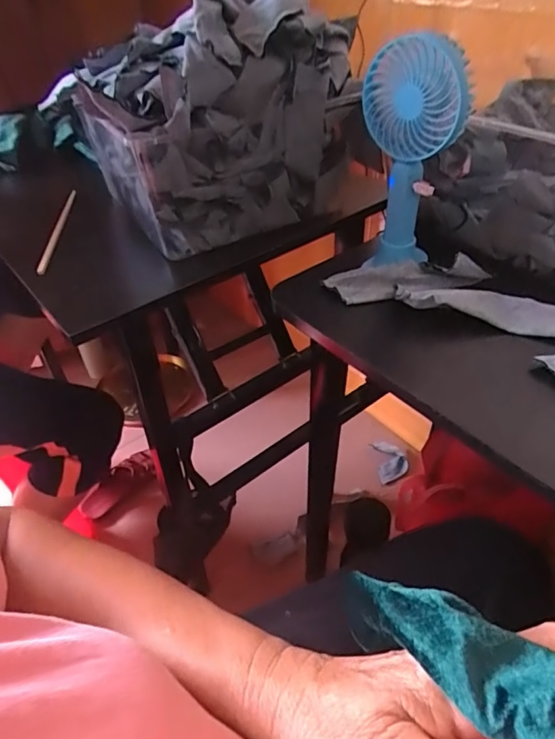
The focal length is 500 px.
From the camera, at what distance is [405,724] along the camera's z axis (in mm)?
191

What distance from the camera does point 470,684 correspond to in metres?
0.191

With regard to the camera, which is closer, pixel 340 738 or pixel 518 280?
pixel 340 738

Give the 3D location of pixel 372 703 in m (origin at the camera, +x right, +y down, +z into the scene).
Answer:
(0.038, 0.132, 0.200)

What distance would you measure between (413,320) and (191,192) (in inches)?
10.75

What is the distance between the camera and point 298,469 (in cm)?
109.8

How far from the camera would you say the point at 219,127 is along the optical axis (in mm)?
515

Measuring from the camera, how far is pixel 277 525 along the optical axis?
1.149 m

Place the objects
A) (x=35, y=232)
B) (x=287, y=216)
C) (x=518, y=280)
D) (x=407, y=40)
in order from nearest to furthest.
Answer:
(x=407, y=40)
(x=518, y=280)
(x=287, y=216)
(x=35, y=232)

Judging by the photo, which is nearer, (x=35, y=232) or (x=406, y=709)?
(x=406, y=709)

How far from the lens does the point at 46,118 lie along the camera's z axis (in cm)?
102.9

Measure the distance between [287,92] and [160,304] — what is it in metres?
0.256

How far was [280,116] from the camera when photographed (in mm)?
534

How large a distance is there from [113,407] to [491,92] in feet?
2.562

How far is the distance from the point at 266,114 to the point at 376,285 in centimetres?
21.3

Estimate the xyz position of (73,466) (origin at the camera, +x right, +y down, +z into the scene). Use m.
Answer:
(-0.346, 0.164, 0.854)

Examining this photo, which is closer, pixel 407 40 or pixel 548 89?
pixel 407 40

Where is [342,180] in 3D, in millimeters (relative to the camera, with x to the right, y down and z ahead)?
(83, -239, 639)

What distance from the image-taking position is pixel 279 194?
60.5 cm

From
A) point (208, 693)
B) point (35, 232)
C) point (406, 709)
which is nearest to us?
point (406, 709)

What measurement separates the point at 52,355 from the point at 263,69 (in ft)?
3.997

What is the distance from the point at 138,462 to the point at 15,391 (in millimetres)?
502

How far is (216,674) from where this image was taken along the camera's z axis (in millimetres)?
239
